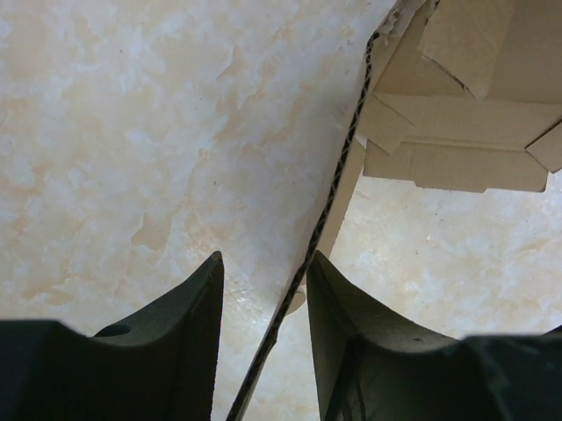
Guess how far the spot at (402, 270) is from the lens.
about 29.7 centimeters
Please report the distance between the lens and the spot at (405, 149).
about 27.5 centimeters
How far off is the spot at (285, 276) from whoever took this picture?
about 30.7 centimeters
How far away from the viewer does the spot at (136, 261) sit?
about 31.8 centimeters
